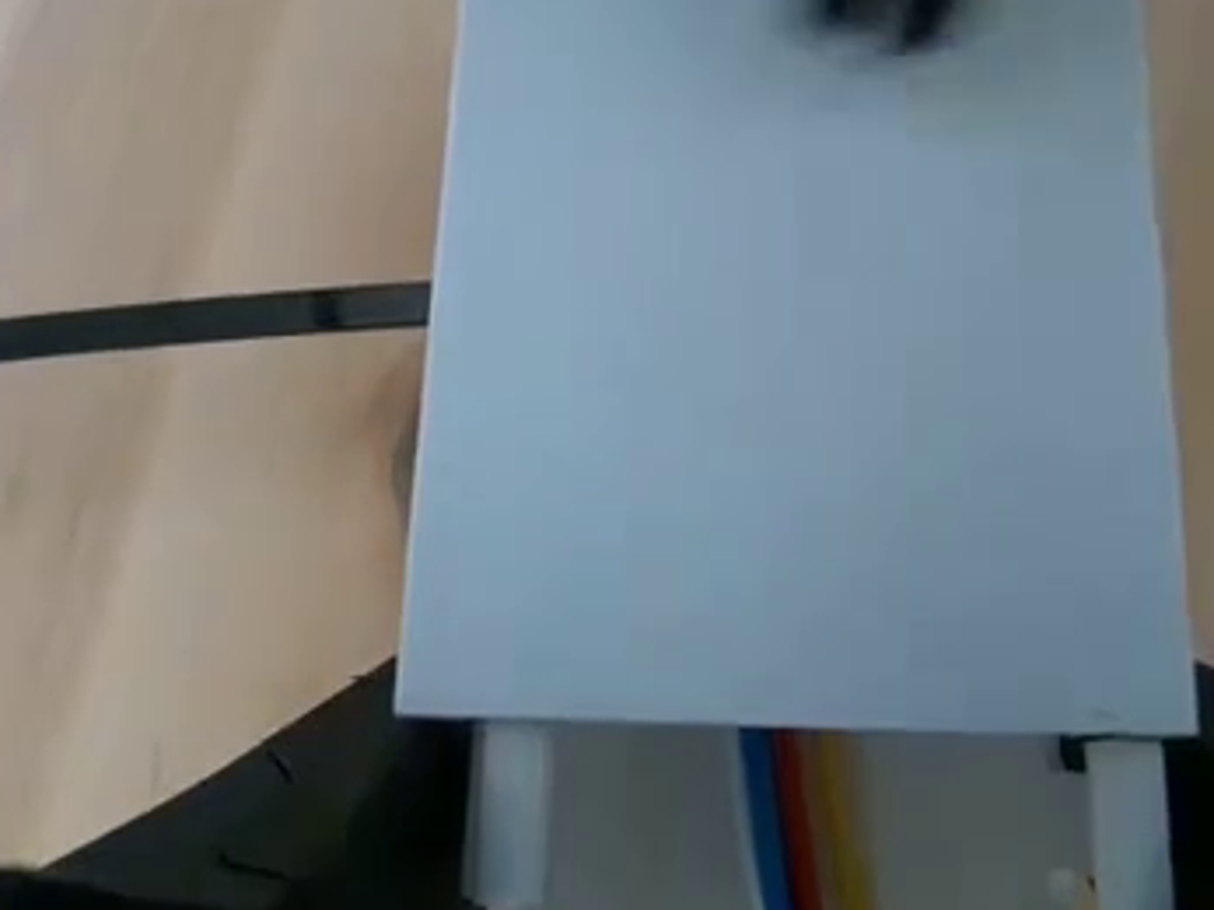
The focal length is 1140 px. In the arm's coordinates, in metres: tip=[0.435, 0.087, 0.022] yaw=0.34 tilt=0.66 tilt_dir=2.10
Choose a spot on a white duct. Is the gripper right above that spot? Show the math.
White duct: pixel (795, 358)
Where the gripper would land: (796, 672)
Gap right in the image ≈ 0.003 m
Gap up in the image ≈ 0.017 m
Image right, in the arm's axes = (cos(yaw), sin(yaw)) = (cos(0.34), sin(0.34)) = (0.943, 0.333)
Image up, in the arm's axes = (-sin(yaw), cos(yaw)) = (-0.333, 0.943)
Move = gap right × image right + gap up × image up = 0.003 × (0.943, 0.333) + 0.017 × (-0.333, 0.943) = (-0.003, 0.017) m
Goal = tip + move = (0.435, 0.087) + (-0.003, 0.017) = (0.432, 0.104) m
Distance to move = √((-0.003)² + 0.017²) = 0.017 m
Lined up (within 0.02 m)? 0.017 < 0.02, so yes
